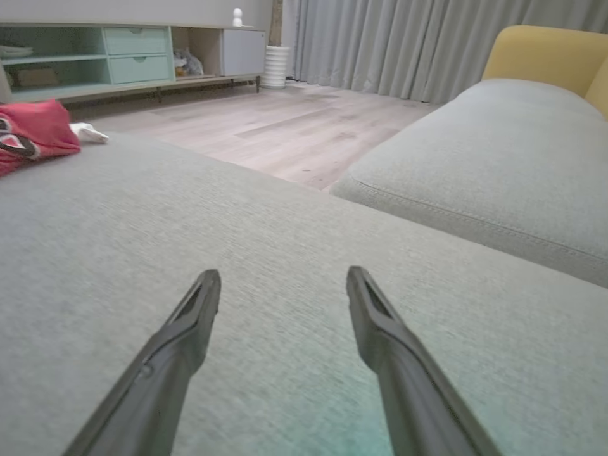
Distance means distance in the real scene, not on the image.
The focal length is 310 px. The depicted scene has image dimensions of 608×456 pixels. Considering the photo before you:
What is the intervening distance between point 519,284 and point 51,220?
1.028ft

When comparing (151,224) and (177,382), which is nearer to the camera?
(177,382)

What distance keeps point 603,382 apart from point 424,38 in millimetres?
3657

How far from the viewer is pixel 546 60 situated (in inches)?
82.16

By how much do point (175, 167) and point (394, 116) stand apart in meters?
2.52

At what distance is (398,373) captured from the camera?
0.226ft

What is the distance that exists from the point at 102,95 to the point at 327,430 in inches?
105.05

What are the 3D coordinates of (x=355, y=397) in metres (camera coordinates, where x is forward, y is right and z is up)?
(0.117, 0.020, -0.065)

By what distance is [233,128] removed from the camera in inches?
74.64

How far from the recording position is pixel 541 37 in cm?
208.5

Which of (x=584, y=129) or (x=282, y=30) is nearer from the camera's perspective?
(x=584, y=129)

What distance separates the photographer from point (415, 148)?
1.762ft

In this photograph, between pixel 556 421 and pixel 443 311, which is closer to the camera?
pixel 556 421

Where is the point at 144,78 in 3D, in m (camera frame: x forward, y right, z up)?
(1.994, -1.022, 0.962)

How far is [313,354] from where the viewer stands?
5.18 inches

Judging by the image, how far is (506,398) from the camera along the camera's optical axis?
124 millimetres

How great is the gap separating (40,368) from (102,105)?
8.303ft

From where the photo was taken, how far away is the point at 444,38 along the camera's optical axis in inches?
120.54

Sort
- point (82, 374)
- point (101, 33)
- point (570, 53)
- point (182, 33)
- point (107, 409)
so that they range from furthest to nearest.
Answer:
point (182, 33), point (570, 53), point (101, 33), point (82, 374), point (107, 409)

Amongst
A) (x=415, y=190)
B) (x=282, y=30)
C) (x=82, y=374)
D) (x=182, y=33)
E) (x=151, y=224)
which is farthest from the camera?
(x=282, y=30)

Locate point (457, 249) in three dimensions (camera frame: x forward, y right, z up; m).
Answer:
(0.236, 0.111, -0.016)

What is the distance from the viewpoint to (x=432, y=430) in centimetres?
5.6

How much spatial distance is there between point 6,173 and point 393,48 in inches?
144.00
